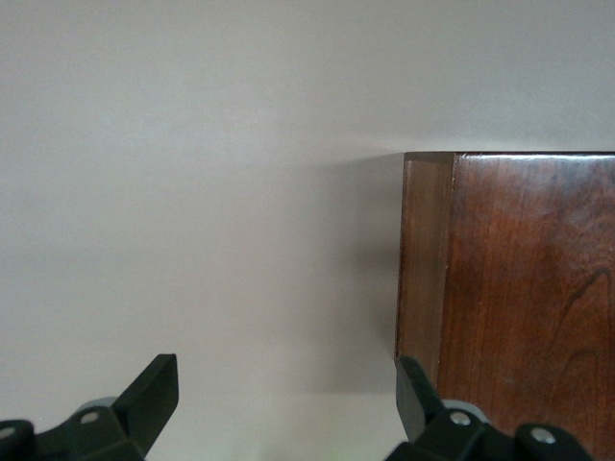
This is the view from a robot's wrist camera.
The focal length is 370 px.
Query: closest to cam between the spot at (527, 181) and the spot at (328, 434)?
Result: The spot at (527, 181).
Query: what depth is the spot at (336, 101) at
Spell it out.
Result: Fifty-four centimetres.
Query: Is the spot at (465, 354) nearer the camera than the spot at (197, 159), or is it the reverse?
Result: The spot at (465, 354).
Query: For my depth test, please say which of the spot at (89, 296) and the spot at (561, 345) is the farther object.
Result: The spot at (89, 296).
Query: Can you measure the spot at (527, 181) to the spot at (336, 101)? Spell it out.
Result: Twenty-nine centimetres.
Query: I'm wondering how far the spot at (465, 354) is from the spot at (561, 345). Spell it out.
Result: Ten centimetres.
